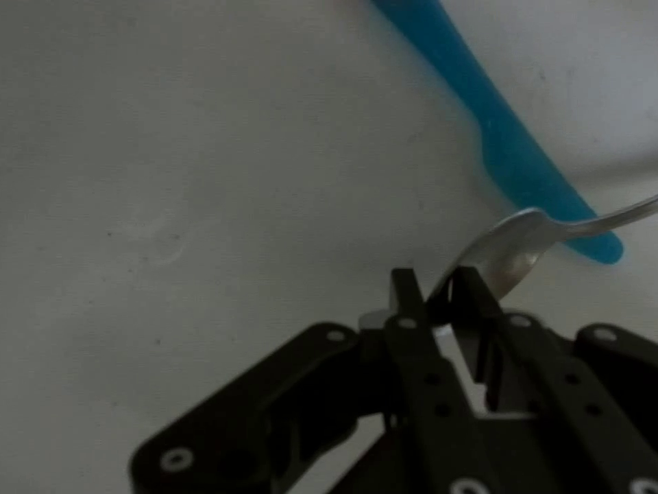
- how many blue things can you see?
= just one
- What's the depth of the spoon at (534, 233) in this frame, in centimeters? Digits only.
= 19.1
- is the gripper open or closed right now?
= it's nearly closed, with its fingertips at the end of the spoon.
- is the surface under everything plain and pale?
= yes, it is
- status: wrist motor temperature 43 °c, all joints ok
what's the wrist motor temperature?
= the wrist motor is at 43 °c.
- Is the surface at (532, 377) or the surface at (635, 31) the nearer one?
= surface at (532, 377)
